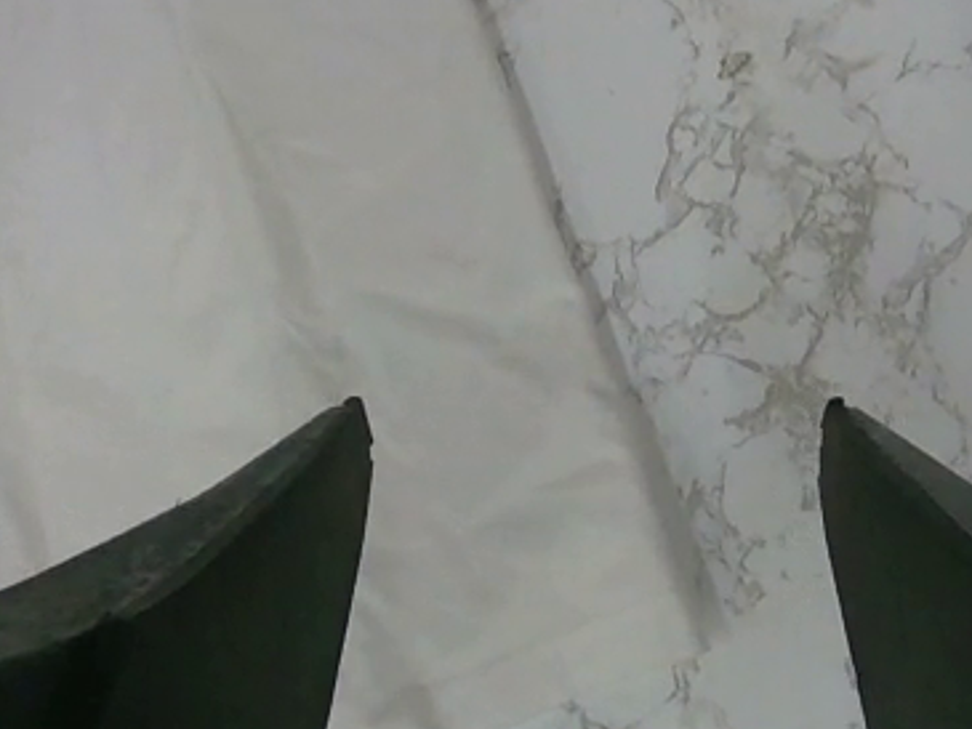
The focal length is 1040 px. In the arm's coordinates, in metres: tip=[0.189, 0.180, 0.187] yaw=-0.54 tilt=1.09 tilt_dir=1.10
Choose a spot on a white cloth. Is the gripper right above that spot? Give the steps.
White cloth: at (233, 190)
Going straight down, the gripper lands at: (674, 487)
Gap right in the image ≈ -0.147 m
Gap up in the image ≈ 0.102 m
Image right, in the arm's axes = (cos(yaw), sin(yaw)) = (cos(-0.54), sin(-0.54)) = (0.858, -0.514)
Image up, in the arm's axes = (-sin(yaw), cos(yaw)) = (0.514, 0.858)
Move = gap right × image right + gap up × image up = -0.147 × (0.858, -0.514) + 0.102 × (0.514, 0.858) = (-0.074, 0.163) m
New position = tip + move = (0.189, 0.180) + (-0.074, 0.163) = (0.115, 0.343) m
Distance to move = √((-0.074)² + 0.163²) = 0.179 m
Lined up (within 0.02 m)? 0.179 ≥ 0.02, so no
